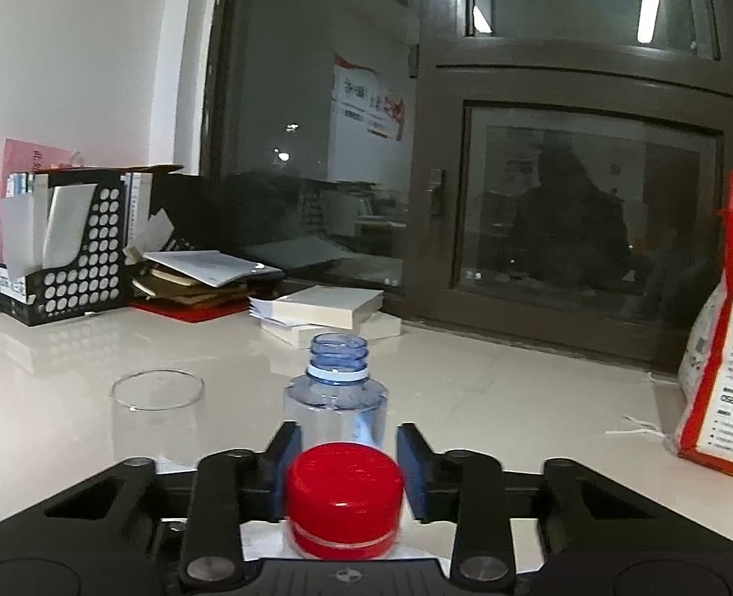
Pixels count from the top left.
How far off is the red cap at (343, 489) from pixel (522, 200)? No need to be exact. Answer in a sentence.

Measured point to point, pixel (522, 200) and the red cap at (343, 489) are 34 inches apart.

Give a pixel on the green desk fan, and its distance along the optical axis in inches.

I don't see a green desk fan.

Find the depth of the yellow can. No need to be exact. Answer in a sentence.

I don't see the yellow can anywhere in the frame.

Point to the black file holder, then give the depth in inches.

(92, 274), 34 inches

